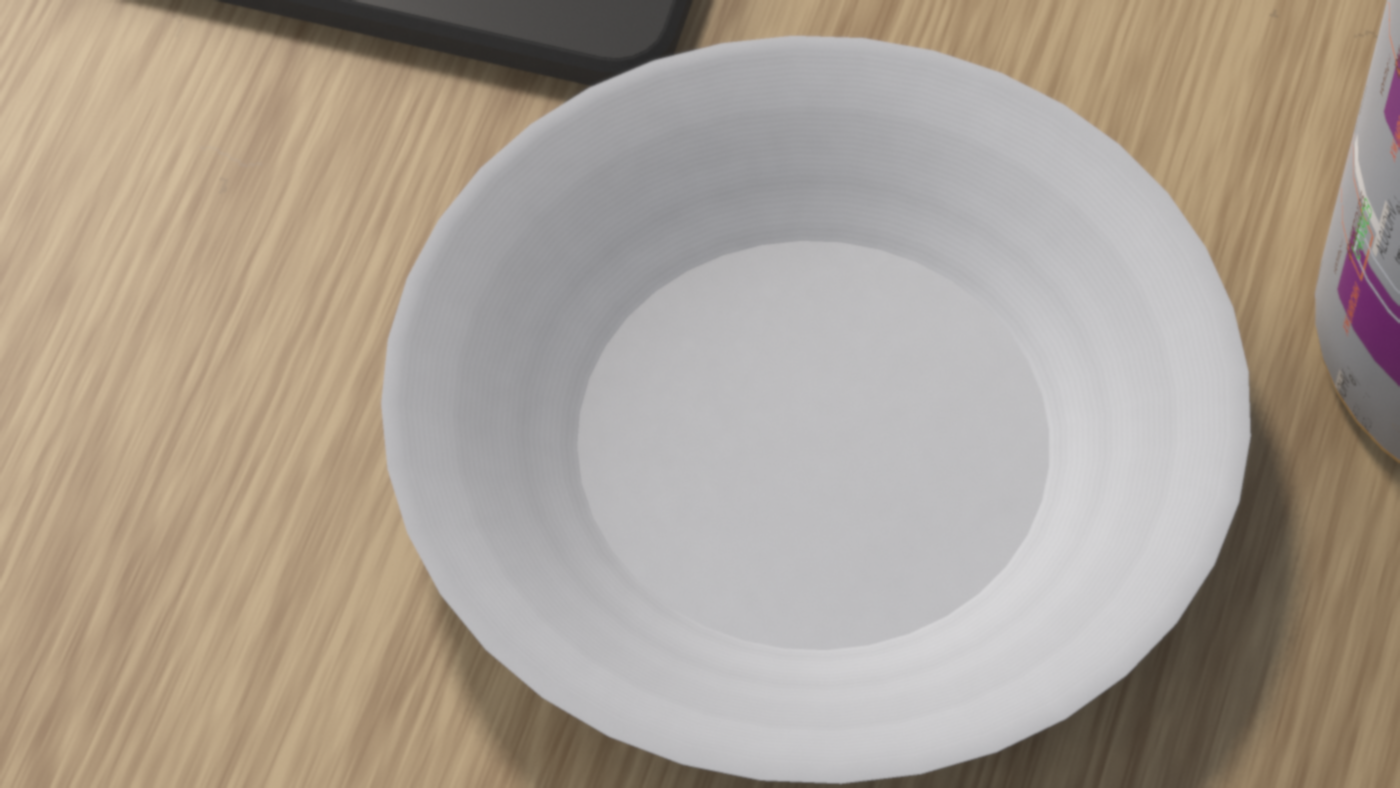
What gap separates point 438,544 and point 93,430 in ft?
0.235

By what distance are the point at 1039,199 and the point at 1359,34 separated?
0.076 metres

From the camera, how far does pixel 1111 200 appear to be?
2.053 feet

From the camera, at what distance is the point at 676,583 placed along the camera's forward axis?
0.605m

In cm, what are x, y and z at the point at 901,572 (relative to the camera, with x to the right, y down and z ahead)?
(3.3, 2.9, 60.6)

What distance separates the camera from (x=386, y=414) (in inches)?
23.72

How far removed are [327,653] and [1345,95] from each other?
0.673ft

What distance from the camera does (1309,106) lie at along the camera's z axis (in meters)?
0.657

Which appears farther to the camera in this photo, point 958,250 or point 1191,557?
point 958,250

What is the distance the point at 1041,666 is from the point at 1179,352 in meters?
0.062

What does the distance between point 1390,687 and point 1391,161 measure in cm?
8.8

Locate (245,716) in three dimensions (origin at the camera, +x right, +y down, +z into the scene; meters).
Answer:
(-0.073, 0.052, 0.598)

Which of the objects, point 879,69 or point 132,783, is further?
point 879,69

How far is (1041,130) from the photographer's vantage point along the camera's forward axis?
0.632 meters

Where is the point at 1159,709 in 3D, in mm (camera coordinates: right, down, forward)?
(73, 50, 598)

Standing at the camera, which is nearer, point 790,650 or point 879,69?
point 790,650

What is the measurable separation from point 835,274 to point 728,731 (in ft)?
0.311

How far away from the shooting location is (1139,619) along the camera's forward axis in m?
0.584

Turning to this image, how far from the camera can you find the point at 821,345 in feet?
2.061

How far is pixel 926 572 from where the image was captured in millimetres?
606

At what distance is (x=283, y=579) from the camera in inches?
24.04
